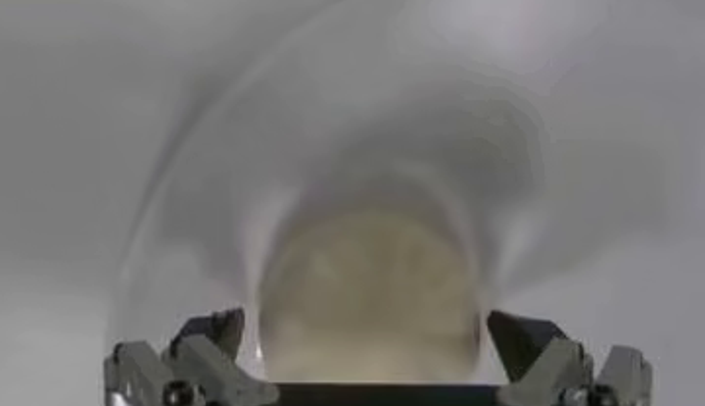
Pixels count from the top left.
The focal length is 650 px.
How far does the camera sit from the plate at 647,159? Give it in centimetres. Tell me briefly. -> The plate at 647,159 has a depth from the camera of 25.0 centimeters.
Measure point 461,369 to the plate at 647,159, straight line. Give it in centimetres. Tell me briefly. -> The direct distance between point 461,369 and the plate at 647,159 works out to 10.7 centimeters.
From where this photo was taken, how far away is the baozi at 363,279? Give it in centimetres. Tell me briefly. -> Seen from the camera, the baozi at 363,279 lies at a depth of 25.2 centimeters.
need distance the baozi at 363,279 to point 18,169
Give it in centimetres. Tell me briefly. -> distance from the baozi at 363,279 to point 18,169 is roughly 13.8 centimeters
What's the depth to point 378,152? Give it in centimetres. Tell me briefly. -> Seen from the camera, point 378,152 lies at a depth of 24.3 centimeters.
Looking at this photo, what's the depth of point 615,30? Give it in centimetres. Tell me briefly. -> From the lens, point 615,30 is about 23.8 centimeters away.
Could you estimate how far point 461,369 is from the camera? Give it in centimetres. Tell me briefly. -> Measured from the camera, point 461,369 is 25.5 centimeters away.
